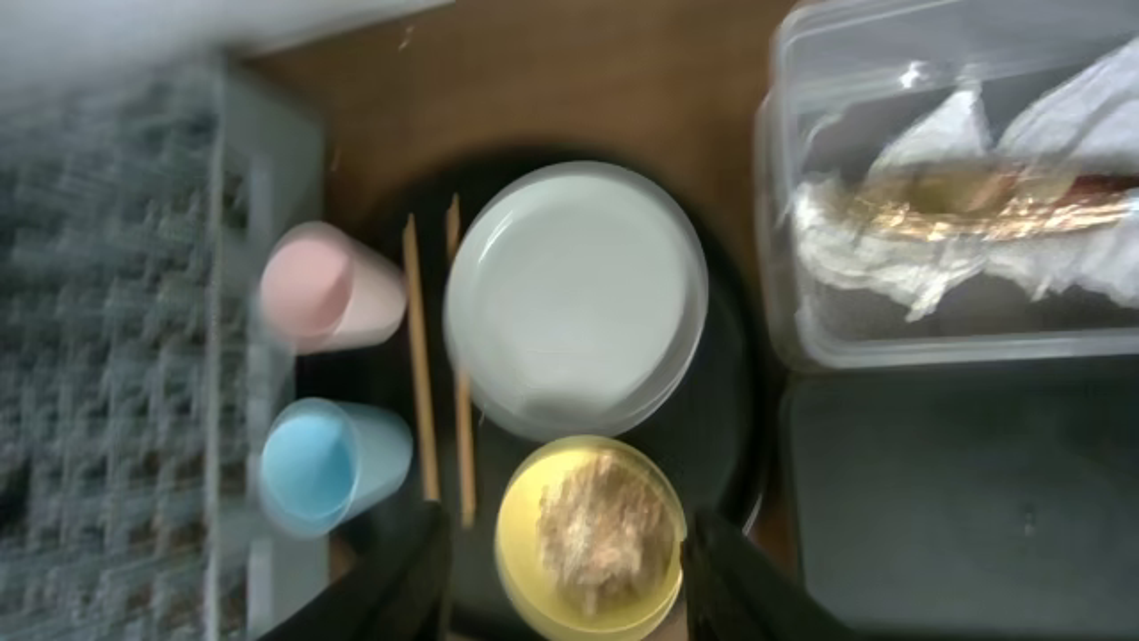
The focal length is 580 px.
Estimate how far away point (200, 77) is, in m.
0.428
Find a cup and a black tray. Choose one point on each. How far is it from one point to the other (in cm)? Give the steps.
Cup: at (339, 446), depth ≈ 40.3 cm
Black tray: at (705, 437), depth ≈ 38.1 cm
Difference across the image ≈ 25.1 cm
Depth difference = 40.3 - 38.1 = 2.2 cm
Total distance = √(difference across the image² + depth difference²) = √(25.1² + 2.2²) = 25.2 cm
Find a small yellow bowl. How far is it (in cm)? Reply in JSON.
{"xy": [531, 579], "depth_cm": 37.8}
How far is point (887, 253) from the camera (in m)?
0.345
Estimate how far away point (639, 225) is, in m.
0.406
